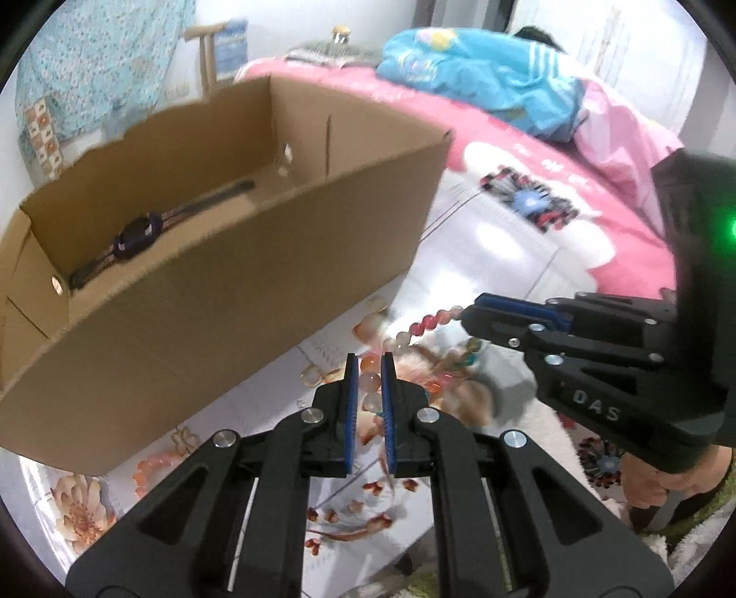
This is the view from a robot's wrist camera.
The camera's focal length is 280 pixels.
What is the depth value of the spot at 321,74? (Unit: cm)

46.9 cm

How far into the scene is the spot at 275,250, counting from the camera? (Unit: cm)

9.9 cm

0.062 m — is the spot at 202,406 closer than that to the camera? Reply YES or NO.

NO

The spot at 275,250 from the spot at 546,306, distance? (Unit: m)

0.137 m

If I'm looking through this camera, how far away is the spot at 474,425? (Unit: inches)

6.1 in

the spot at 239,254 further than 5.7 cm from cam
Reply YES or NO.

YES

